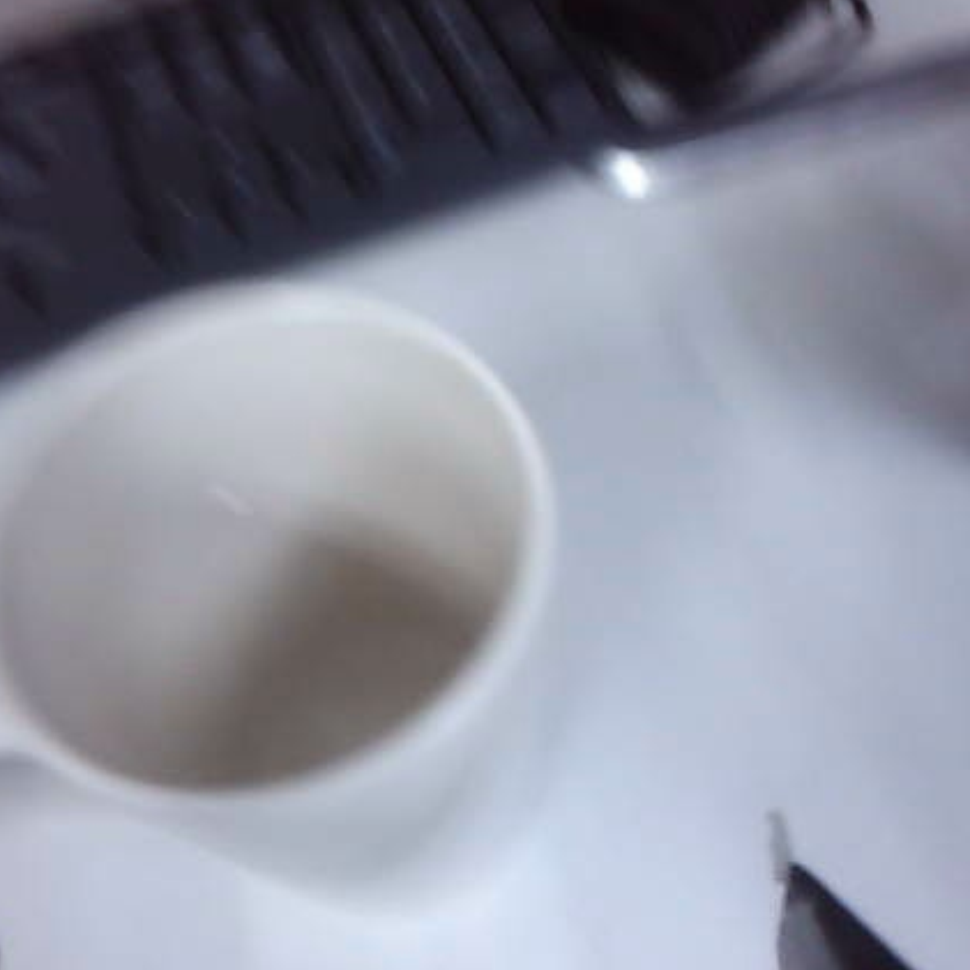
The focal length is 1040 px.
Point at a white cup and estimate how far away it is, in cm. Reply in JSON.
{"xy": [268, 540], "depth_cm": 21.7}
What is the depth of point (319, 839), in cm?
15.0
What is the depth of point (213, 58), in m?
0.349
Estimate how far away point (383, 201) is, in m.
0.316
